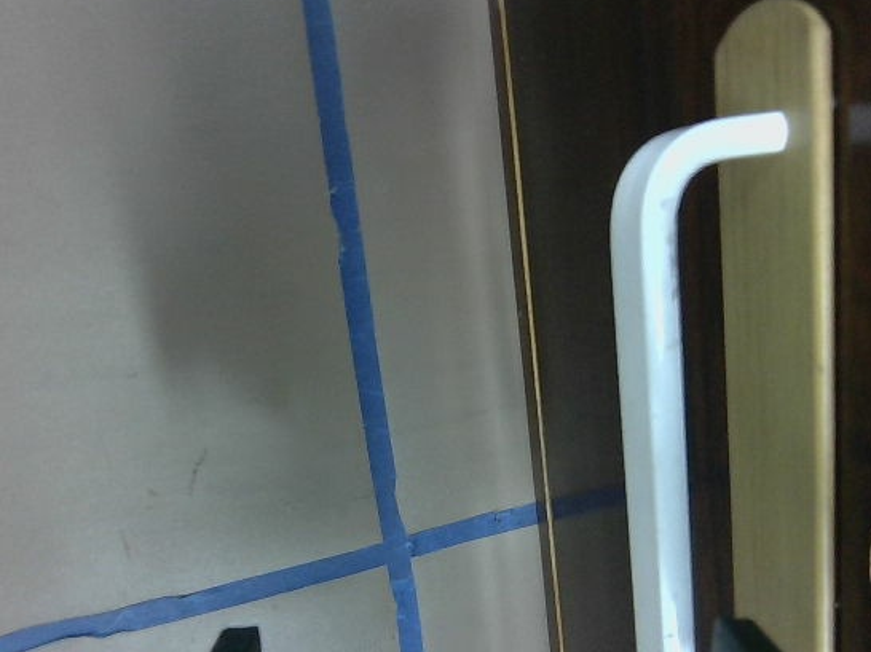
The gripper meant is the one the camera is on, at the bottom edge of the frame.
Determine the left-right offset of the white bent bar from the fingertips.
A. right 1.3 in B. left 1.3 in

A

left/right + up/down from the gripper axis to the pale wood strip
A. right 2.3 in, then up 2.8 in B. left 2.3 in, then up 2.8 in C. right 2.3 in, then down 2.8 in D. left 2.3 in, then down 2.8 in

A

